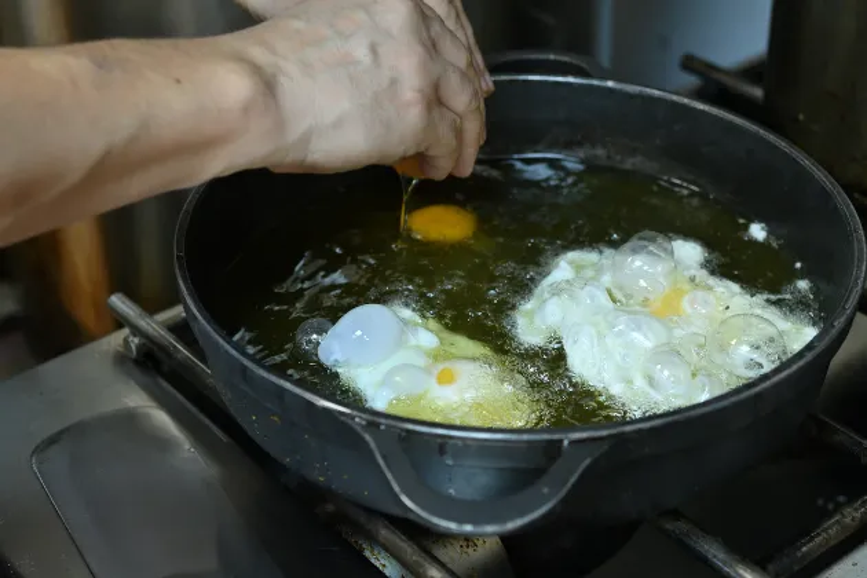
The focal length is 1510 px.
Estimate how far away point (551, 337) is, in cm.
80.9
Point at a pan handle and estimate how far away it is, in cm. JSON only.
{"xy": [479, 509], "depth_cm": 65.3}
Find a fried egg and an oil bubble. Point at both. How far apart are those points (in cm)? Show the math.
Fried egg: pixel (655, 324), depth ≈ 79.8 cm
Oil bubble: pixel (747, 346), depth ≈ 78.9 cm
Difference across the image ≈ 4.8 cm
Depth difference = 79.8 - 78.9 = 0.9 cm
Total distance = sqrt(difference across the image^2 + depth difference^2) = sqrt(4.8^2 + 0.9^2) = 4.9 cm
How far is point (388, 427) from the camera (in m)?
0.660
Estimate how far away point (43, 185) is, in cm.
65.9
